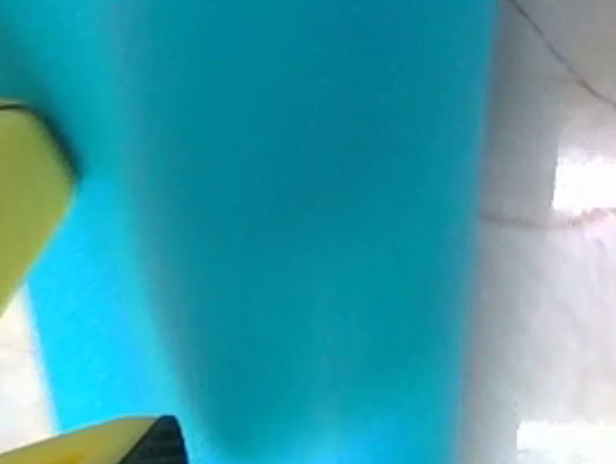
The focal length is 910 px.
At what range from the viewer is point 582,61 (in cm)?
8.8

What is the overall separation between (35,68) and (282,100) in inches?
1.59

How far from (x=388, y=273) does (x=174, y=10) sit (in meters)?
0.04

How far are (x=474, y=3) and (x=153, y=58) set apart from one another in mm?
42

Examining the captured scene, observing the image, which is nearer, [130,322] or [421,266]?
[421,266]

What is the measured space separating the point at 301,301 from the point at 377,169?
0.02 m

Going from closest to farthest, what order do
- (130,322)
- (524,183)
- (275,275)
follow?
(524,183)
(275,275)
(130,322)

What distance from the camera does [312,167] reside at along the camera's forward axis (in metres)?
0.11

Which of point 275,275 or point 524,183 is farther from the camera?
point 275,275

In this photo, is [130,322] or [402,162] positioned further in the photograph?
[130,322]

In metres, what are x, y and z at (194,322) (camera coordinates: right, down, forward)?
(-0.016, 0.012, 0.135)

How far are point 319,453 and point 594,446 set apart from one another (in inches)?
1.55

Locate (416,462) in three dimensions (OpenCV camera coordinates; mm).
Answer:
(16, 32, 132)

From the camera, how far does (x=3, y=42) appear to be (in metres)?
0.13

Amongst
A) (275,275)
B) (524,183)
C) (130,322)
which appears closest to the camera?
(524,183)

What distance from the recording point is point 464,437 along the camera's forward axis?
0.13 m

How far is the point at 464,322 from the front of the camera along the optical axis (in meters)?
0.12

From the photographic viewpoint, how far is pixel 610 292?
103 mm

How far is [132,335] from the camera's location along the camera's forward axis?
0.15m

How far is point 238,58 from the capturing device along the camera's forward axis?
0.344 ft

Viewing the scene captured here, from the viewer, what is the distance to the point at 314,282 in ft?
0.39

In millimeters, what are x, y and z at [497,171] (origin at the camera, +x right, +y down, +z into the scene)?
(21, -7, 101)

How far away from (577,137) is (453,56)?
1.6 centimetres
